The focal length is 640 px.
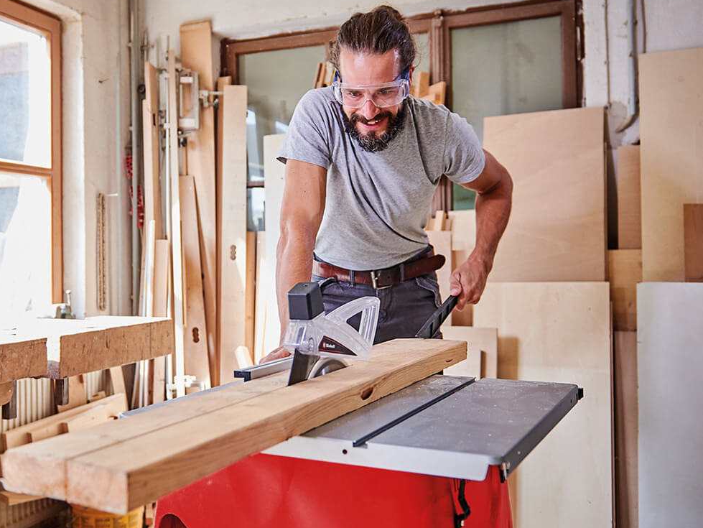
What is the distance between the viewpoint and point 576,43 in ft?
10.1

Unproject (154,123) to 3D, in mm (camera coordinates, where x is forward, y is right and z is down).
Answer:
(3671, -1128, -804)

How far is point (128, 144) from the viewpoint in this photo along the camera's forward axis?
3.78 metres

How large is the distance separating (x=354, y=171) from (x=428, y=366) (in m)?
0.71

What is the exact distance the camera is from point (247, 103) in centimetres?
375

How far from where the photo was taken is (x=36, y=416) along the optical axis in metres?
3.11

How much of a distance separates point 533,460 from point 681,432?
1.84ft

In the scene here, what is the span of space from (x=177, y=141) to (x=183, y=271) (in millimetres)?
739

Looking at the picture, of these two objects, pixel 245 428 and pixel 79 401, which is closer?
pixel 245 428

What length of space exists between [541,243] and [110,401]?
7.56ft

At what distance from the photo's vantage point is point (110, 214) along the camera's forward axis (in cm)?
365

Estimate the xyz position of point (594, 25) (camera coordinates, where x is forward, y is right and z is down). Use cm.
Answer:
(298, 113, -110)

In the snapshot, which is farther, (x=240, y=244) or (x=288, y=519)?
(x=240, y=244)

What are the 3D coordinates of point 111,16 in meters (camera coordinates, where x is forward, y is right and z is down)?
(3.71, -1.38, -1.43)

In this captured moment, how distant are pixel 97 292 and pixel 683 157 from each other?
9.77 feet

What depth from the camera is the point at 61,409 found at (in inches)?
127

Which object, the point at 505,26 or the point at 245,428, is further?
the point at 505,26

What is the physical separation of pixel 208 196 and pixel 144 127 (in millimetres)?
536

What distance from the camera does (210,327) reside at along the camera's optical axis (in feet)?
11.9

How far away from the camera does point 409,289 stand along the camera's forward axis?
206 centimetres

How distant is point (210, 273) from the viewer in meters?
3.63

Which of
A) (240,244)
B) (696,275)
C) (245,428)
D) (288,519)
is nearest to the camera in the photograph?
(245,428)

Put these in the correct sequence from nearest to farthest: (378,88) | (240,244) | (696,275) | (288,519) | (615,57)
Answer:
(288,519) < (378,88) < (696,275) < (615,57) < (240,244)
